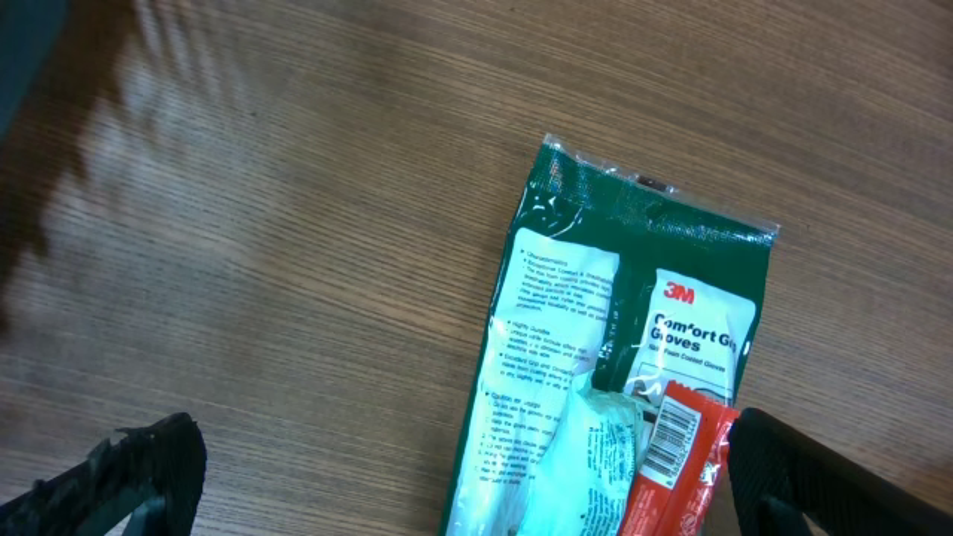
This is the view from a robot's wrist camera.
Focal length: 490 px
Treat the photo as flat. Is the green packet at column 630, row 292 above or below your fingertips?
above
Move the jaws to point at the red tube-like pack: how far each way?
82 mm right / 75 mm down
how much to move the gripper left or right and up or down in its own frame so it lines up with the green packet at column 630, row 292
73 mm right / 39 mm down
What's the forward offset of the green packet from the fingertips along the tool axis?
131 mm
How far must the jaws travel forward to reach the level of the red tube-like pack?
65 mm
